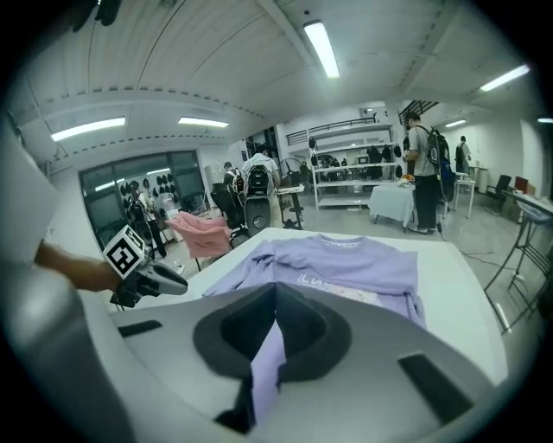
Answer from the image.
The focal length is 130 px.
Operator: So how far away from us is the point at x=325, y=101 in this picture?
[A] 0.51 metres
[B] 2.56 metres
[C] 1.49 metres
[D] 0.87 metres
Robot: B
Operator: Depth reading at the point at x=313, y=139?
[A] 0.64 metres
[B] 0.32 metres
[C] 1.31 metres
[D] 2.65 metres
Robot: D
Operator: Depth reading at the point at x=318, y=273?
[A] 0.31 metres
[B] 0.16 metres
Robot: A
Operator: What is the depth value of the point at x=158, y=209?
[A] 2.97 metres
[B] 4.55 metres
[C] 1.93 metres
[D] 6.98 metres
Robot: A
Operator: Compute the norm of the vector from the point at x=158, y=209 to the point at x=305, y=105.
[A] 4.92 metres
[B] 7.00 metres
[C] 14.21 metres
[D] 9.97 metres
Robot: A
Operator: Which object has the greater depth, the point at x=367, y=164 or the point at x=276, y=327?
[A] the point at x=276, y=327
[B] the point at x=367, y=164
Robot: B
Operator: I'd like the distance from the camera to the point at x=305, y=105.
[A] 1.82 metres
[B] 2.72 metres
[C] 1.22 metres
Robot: B
